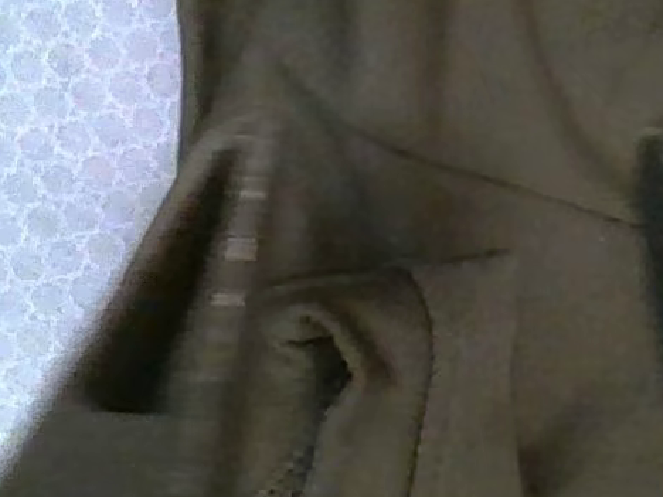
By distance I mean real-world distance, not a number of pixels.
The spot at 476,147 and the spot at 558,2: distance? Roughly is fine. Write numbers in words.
three centimetres
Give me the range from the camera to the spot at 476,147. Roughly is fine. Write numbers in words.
seventeen centimetres
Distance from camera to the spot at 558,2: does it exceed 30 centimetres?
nope
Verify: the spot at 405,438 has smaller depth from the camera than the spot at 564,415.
yep
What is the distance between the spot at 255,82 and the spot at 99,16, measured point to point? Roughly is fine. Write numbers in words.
three centimetres
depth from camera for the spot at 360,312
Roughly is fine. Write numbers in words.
sixteen centimetres
